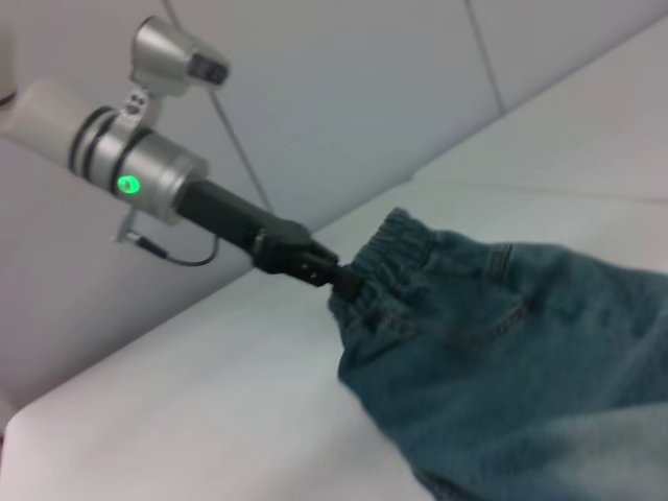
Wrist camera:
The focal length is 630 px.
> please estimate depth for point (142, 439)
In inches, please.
Approximately 20.8 in.
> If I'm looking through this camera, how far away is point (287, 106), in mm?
Somewhere near 755 mm.
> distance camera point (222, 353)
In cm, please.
The depth is 61.6 cm.
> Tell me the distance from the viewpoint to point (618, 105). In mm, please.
I'd say 728 mm.
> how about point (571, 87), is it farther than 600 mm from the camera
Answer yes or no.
yes
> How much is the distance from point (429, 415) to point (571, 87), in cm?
Estimated: 63.4 cm.
